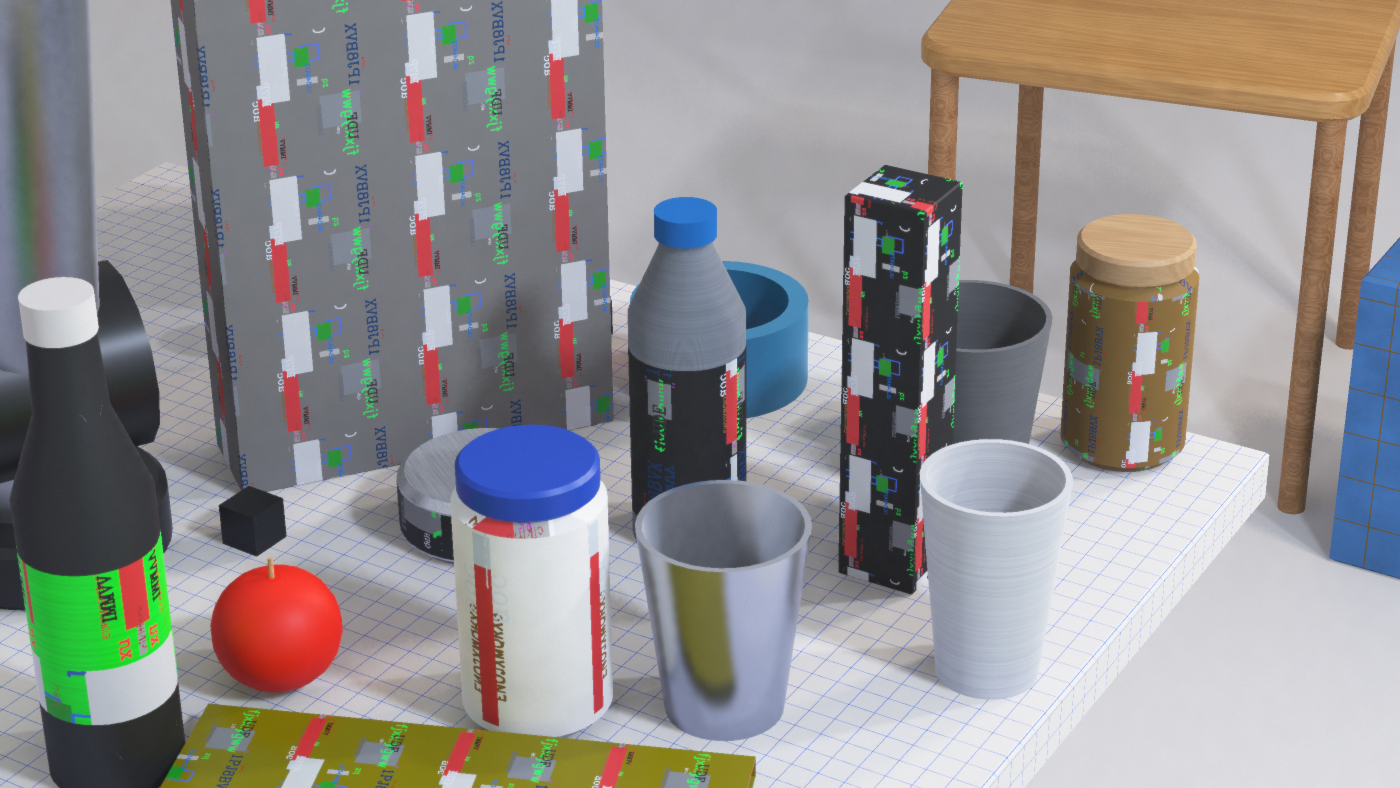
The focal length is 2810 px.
- How much distance lies between pixel (522, 699) and the box at pixel (895, 366), point to point?
- 0.23 meters.
- Give the 3D distance separating the cup at pixel (723, 610) and the cube at pixel (252, 521).
- 0.29 meters.
- Could you estimate how far the cup at pixel (723, 610) is from the camera?
- 1.21 meters.
